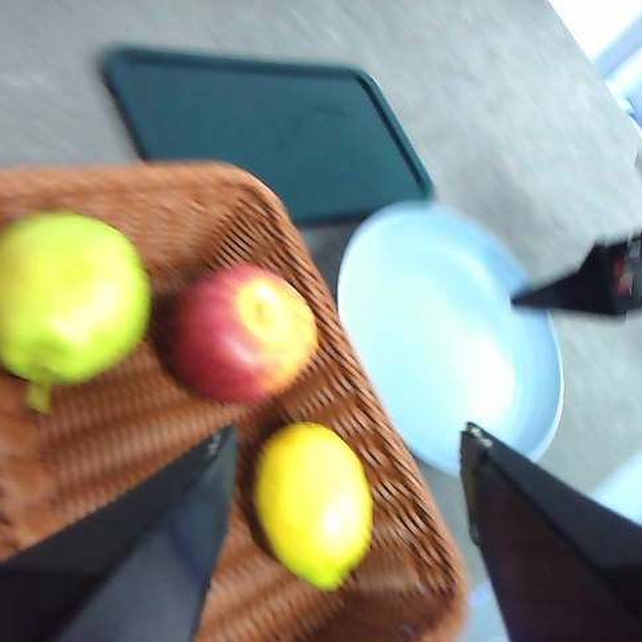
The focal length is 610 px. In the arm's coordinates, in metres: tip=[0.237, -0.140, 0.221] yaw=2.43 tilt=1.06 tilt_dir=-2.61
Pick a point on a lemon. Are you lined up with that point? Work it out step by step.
Lemon: pixel (314, 498)
Spot straight below the gripper: (122, 608)
Gap right in the image ≈ 0.069 m
Gap up in the image ≈ 0.047 m
Image right, in the arm's axes = (cos(yaw), sin(yaw)) = (cos(2.43), sin(2.43)) = (-0.757, 0.653)
Image up, in the arm's axes = (-sin(yaw), cos(yaw)) = (-0.653, -0.757)
Move = gap right × image right + gap up × image up = 0.069 × (-0.757, 0.653) + 0.047 × (-0.653, -0.757) = (-0.083, 0.009) m
Target = tip + move = (0.237, -0.140) + (-0.083, 0.009) = (0.154, -0.131) m
Length of the move = √((-0.083)² + 0.009²) = 0.083 m
Lined up (within 0.02 m)? 0.083 ≥ 0.02, so no
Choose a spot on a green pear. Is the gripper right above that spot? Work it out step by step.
Green pear: pixel (62, 300)
Spot straight below the gripper: (122, 608)
Gap right in the image ≈ -0.065 m
Gap up in the image ≈ 0.101 m
Image right, in the arm's axes = (cos(yaw), sin(yaw)) = (cos(2.43), sin(2.43)) = (-0.757, 0.653)
Image up, in the arm's axes = (-sin(yaw), cos(yaw)) = (-0.653, -0.757)
Move = gap right × image right + gap up × image up = -0.065 × (-0.757, 0.653) + 0.101 × (-0.653, -0.757) = (-0.017, -0.119) m
Target = tip + move = (0.237, -0.140) + (-0.017, -0.119) = (0.220, -0.259) m
Length of the move = √((-0.017)² + (-0.119)²) = 0.120 m
Lined up (within 0.02 m)? 0.120 ≥ 0.02, so no
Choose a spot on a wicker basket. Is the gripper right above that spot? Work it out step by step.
Wicker basket: pixel (38, 471)
Spot straight below the gripper: (122, 608)
Gap right in the image ≈ -0.053 m
Gap up in the image ≈ 0.048 m
Image right, in the arm's axes = (cos(yaw), sin(yaw)) = (cos(2.43), sin(2.43)) = (-0.757, 0.653)
Image up, in the arm's axes = (-sin(yaw), cos(yaw)) = (-0.653, -0.757)
Move = gap right × image right + gap up × image up = -0.053 × (-0.757, 0.653) + 0.048 × (-0.653, -0.757) = (0.009, -0.071) m
Target = tip + move = (0.237, -0.140) + (0.009, -0.071) = (0.246, -0.211) m
Length of the move = √(0.009² + (-0.071)²) = 0.072 m
Lined up (within 0.02 m)? 0.072 ≥ 0.02, so no
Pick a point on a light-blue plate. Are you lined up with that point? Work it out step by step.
Light-blue plate: pixel (451, 355)
Spot straight below the gripper: (122, 608)
Gap right in the image ≈ 0.216 m
Gap up in the image ≈ 0.205 m
Image right, in the arm's axes = (cos(yaw), sin(yaw)) = (cos(2.43), sin(2.43)) = (-0.757, 0.653)
Image up, in the arm's axes = (-sin(yaw), cos(yaw)) = (-0.653, -0.757)
Move = gap right × image right + gap up × image up = 0.216 × (-0.757, 0.653) + 0.205 × (-0.653, -0.757) = (-0.297, -0.014) m
Target = tip + move = (0.237, -0.140) + (-0.297, -0.014) = (-0.060, -0.154) m
Length of the move = √((-0.297)² + (-0.014)²) = 0.297 m
Lined up (within 0.02 m)? 0.297 ≥ 0.02, so no
